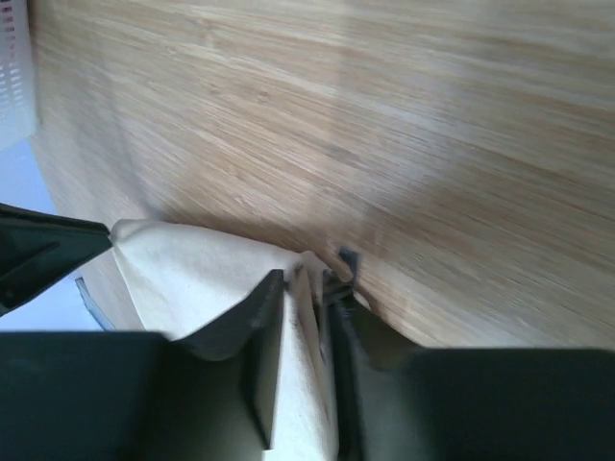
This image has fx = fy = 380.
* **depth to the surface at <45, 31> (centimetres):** 31
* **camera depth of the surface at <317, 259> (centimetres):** 18
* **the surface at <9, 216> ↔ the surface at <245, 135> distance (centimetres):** 20
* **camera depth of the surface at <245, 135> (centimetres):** 18
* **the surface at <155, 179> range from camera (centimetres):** 28
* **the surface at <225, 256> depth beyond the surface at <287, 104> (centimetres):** 5
